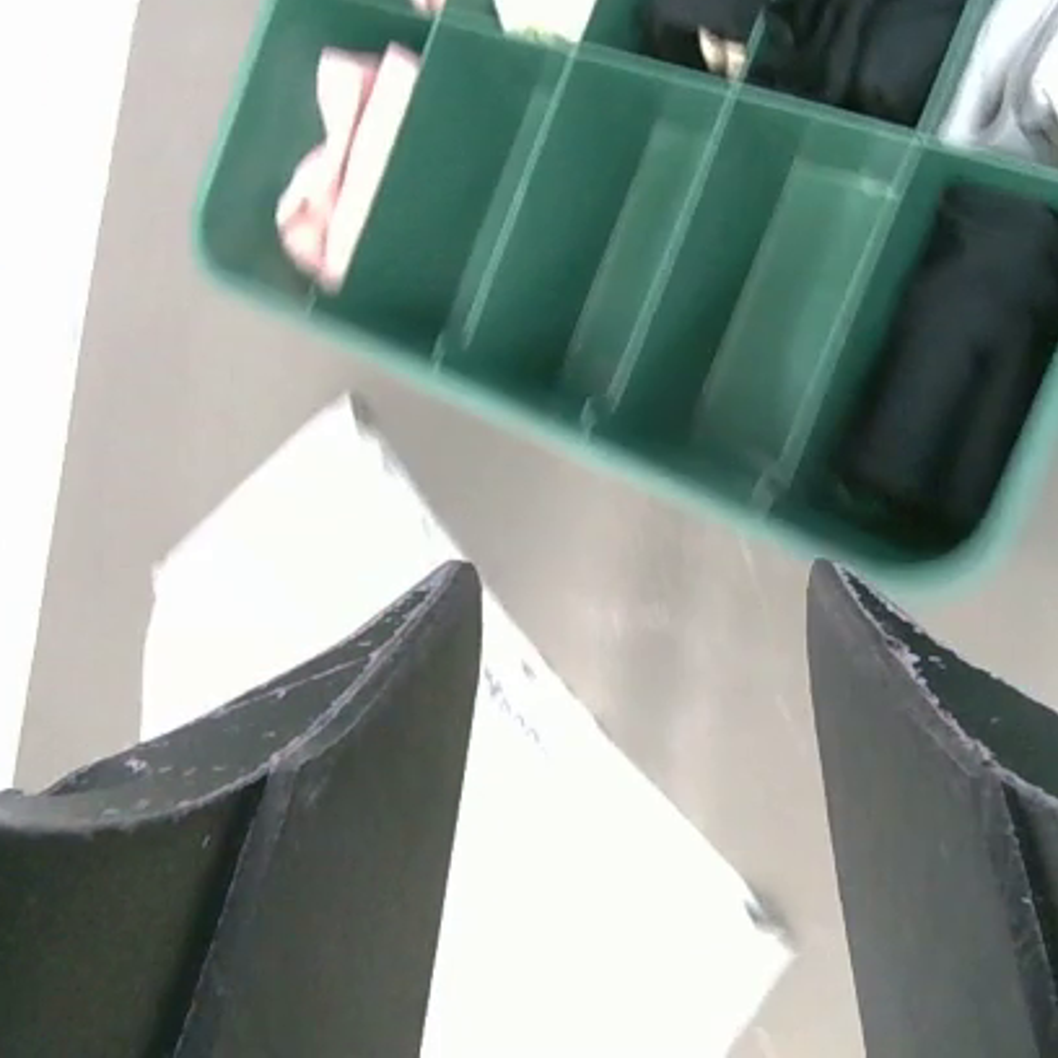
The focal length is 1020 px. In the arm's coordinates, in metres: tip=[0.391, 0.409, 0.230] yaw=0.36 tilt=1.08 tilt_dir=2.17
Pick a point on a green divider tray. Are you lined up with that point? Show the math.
Green divider tray: pixel (631, 255)
Going straight down, the gripper lands at: (912, 596)
Offset right in the image ≈ -0.101 m
Offset up in the image ≈ 0.130 m
Image right, in the arm's axes = (cos(yaw), sin(yaw)) = (cos(0.36), sin(0.36)) = (0.936, 0.352)
Image up, in the arm's axes = (-sin(yaw), cos(yaw)) = (-0.352, 0.936)
Move = offset right × image right + offset up × image up = -0.101 × (0.936, 0.352) + 0.130 × (-0.352, 0.936) = (-0.140, 0.086) m
New position = tip + move = (0.391, 0.409) + (-0.140, 0.086) = (0.251, 0.495) m
Length of the move = √((-0.140)² + 0.086²) = 0.164 m
Lined up (within 0.02 m)? 0.164 ≥ 0.02, so no
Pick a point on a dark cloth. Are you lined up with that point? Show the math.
Dark cloth: pixel (994, 286)
Going straight down, the gripper lands at: (912, 596)
Offset right in the image ≈ 0.036 m
Offset up in the image ≈ 0.089 m
Image right, in the arm's axes = (cos(yaw), sin(yaw)) = (cos(0.36), sin(0.36)) = (0.936, 0.352)
Image up, in the arm's axes = (-sin(yaw), cos(yaw)) = (-0.352, 0.936)
Move = offset right × image right + offset up × image up = 0.036 × (0.936, 0.352) + 0.089 × (-0.352, 0.936) = (0.002, 0.096) m
New position = tip + move = (0.391, 0.409) + (0.002, 0.096) = (0.393, 0.505) m
Length of the move = √(0.002² + 0.096²) = 0.096 m
Lined up (within 0.02 m)? 0.096 ≥ 0.02, so no
